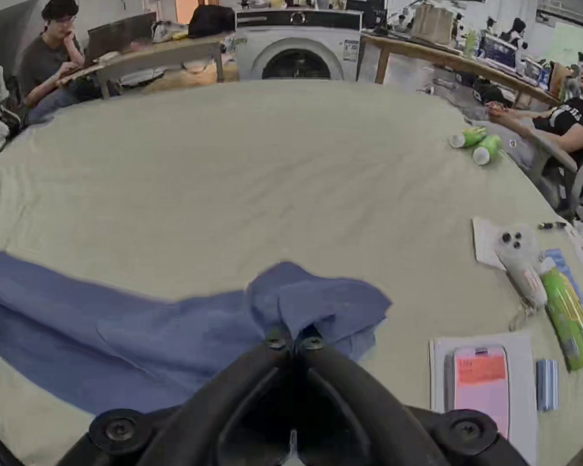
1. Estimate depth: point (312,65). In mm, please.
1077 mm
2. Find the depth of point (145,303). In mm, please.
226 mm
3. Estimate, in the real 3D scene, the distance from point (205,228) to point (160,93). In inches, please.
23.6 in
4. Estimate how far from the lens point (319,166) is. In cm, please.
38.0 cm
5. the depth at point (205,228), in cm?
29.5 cm
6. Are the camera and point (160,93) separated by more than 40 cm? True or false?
true
